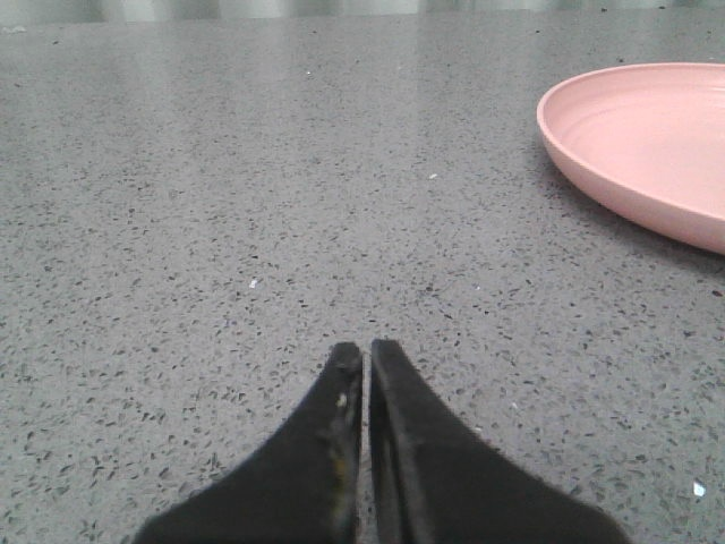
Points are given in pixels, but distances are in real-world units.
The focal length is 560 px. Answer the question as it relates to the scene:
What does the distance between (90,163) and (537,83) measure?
31.3 centimetres

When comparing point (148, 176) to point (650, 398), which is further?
point (148, 176)

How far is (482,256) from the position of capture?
0.775 feet

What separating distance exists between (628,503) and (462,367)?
0.059 meters

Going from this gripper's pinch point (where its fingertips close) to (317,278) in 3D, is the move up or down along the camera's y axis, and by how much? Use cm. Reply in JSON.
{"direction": "up", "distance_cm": 2.1}

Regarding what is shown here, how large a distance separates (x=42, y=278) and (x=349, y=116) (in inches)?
8.46

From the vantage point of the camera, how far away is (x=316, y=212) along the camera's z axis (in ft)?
0.885

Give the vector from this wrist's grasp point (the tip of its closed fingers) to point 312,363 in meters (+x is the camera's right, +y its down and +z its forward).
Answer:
(-0.017, 0.005, 0.071)

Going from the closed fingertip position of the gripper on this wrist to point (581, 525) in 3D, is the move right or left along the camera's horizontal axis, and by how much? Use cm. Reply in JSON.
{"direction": "right", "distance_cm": 2.1}

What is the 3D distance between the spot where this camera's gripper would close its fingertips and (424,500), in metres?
0.059

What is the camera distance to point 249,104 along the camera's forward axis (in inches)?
15.72

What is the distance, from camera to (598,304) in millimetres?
209

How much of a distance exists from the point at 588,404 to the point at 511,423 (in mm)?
26

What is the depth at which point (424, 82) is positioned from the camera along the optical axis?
43.3 centimetres

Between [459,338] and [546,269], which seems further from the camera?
[546,269]

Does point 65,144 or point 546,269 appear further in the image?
point 65,144

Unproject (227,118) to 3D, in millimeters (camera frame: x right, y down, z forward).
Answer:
(-92, -88, 377)

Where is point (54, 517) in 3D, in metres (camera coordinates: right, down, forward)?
(-0.079, 0.069, 0.144)

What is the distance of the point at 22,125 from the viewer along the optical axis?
37.4cm

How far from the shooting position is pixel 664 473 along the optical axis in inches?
5.97

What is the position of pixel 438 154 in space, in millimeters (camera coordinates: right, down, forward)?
(43, -54, 320)

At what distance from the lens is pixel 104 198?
0.287m

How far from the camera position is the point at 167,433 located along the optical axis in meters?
0.165

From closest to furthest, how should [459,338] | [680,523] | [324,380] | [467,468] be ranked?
[467,468], [324,380], [680,523], [459,338]

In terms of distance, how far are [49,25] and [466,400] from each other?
65.5cm

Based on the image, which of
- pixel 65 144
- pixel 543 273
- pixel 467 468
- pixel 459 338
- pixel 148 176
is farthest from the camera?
pixel 65 144

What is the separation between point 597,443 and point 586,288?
73mm
